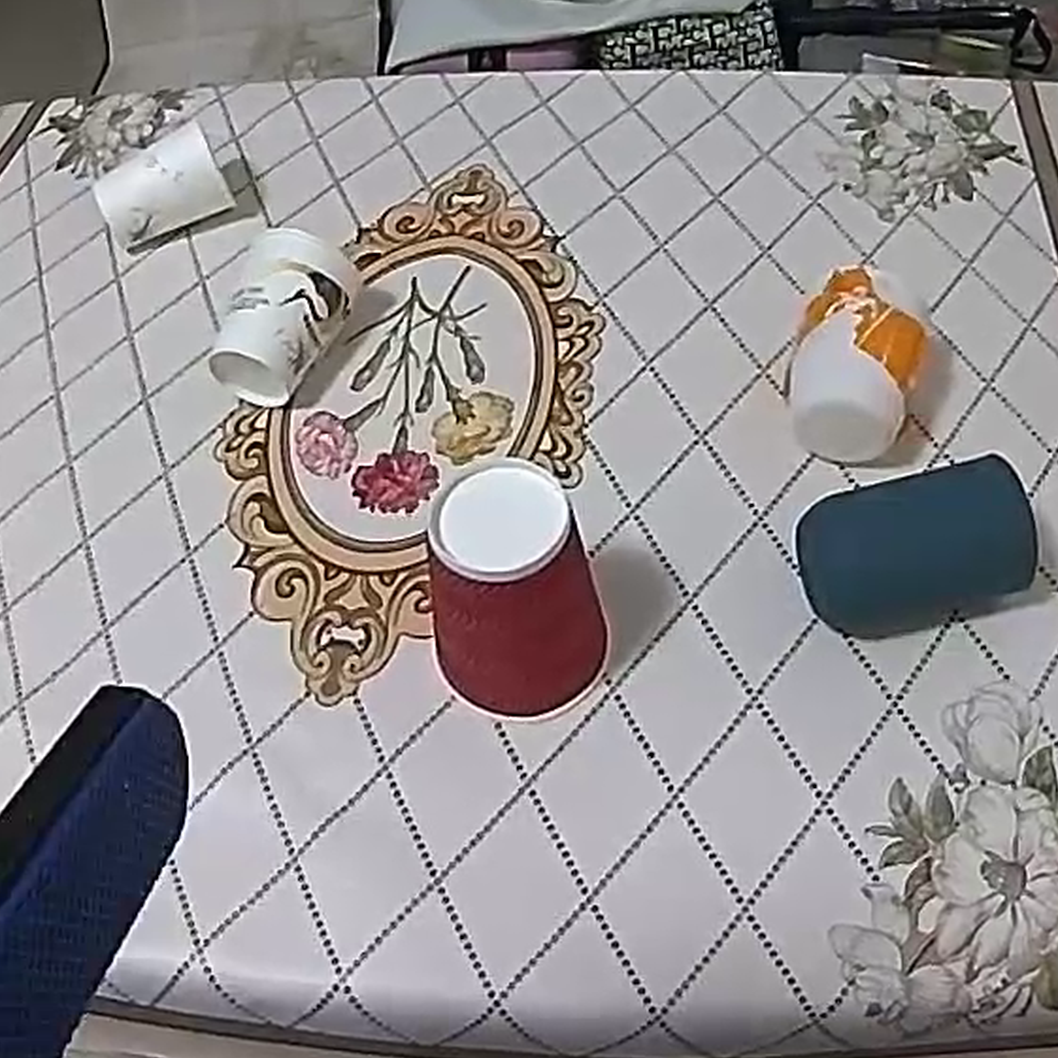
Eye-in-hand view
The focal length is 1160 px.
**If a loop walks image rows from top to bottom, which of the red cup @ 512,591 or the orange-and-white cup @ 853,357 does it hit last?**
The red cup

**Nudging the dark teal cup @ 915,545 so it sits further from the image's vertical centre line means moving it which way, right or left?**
Right

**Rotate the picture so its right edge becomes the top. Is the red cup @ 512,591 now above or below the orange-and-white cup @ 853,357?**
Below

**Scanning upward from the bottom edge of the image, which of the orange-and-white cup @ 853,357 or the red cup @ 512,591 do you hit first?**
The red cup

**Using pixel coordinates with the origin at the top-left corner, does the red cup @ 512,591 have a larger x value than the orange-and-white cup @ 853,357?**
No

